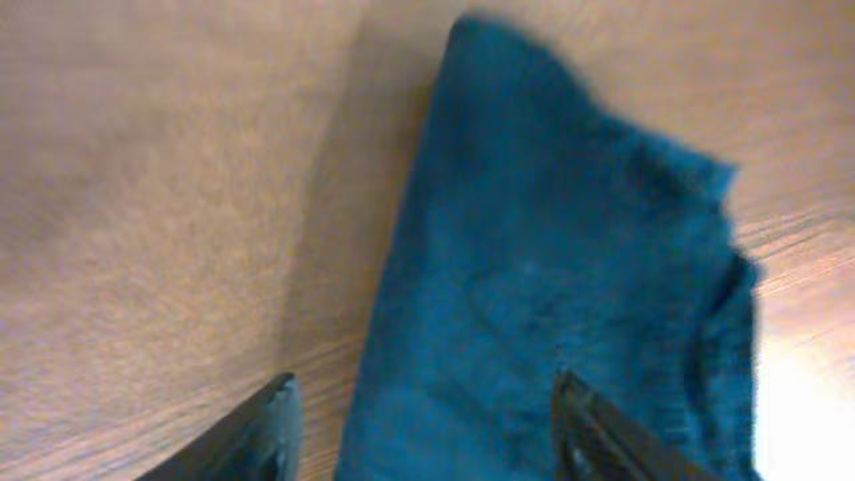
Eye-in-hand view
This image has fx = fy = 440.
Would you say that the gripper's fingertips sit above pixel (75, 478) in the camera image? yes
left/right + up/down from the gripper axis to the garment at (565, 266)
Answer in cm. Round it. right by 8 centimeters, down by 6 centimeters
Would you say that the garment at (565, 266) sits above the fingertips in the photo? yes
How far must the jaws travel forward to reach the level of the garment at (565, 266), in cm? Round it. 16 centimeters
